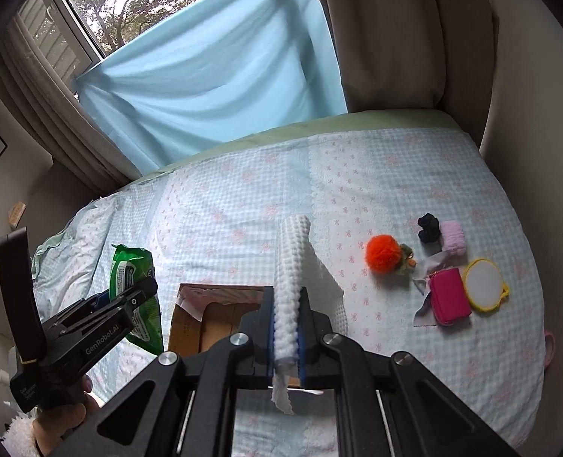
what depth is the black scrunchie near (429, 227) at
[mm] 393 millimetres
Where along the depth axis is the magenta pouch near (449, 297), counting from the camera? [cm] 31.9 centimetres
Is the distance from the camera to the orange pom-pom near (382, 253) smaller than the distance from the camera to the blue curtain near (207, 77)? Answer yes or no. yes
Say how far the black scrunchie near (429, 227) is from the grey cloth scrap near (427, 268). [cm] 8.4 centimetres
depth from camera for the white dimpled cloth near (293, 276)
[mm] 113 millimetres
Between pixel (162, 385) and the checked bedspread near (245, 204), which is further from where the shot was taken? the checked bedspread near (245, 204)
